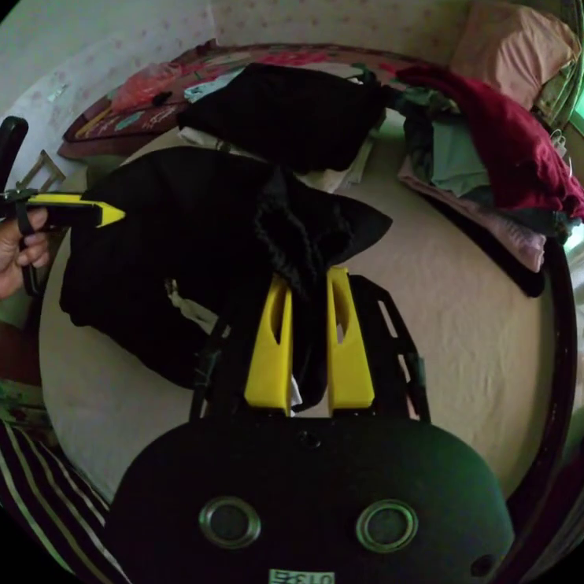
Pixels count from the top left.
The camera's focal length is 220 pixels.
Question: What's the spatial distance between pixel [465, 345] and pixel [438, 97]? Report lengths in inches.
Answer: 17.3

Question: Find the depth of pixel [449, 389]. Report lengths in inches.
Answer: 11.1

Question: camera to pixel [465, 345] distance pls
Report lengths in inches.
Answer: 11.9

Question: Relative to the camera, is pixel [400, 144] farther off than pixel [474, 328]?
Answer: yes

